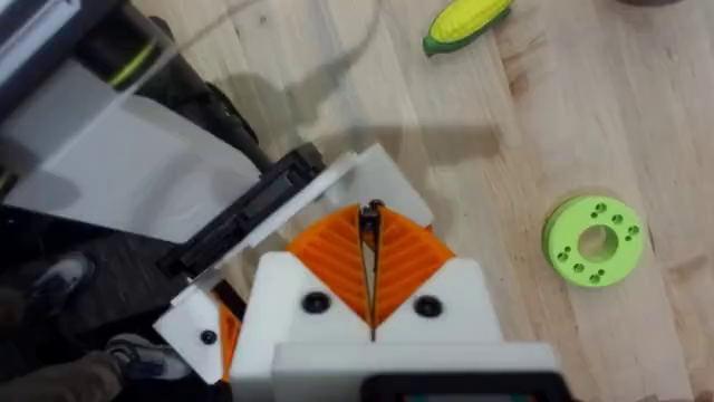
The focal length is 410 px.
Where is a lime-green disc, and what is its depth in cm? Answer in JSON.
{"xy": [594, 217], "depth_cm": 38.2}
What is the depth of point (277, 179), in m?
0.211
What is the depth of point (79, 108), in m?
0.132
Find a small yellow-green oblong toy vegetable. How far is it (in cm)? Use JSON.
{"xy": [447, 29], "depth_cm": 35.1}
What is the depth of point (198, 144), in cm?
17.8
